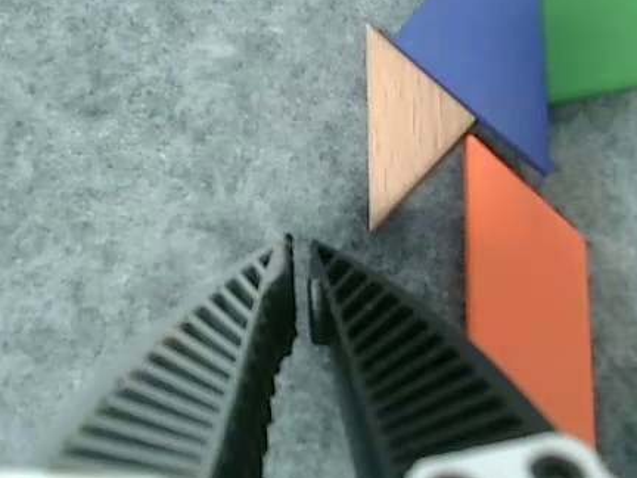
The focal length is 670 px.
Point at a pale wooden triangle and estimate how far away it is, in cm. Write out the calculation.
Location: (401, 121)
Edges: (367, 128), (472, 126)
Size in the image = √((472 - 367)² + (128 - 126)²) = 105 px
Actual size ≈ 2.1 cm
Distance = focal length · actual size / size in the image = 670 · 2.1 / 105 = 13.4 cm
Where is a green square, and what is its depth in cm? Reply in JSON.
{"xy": [599, 21], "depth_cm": 14.3}
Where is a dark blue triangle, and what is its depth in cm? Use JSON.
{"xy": [493, 49], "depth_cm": 13.6}
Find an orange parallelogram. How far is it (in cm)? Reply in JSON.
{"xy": [530, 283], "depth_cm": 12.8}
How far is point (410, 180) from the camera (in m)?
0.135
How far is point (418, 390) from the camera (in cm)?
8.8
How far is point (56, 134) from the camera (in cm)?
14.3
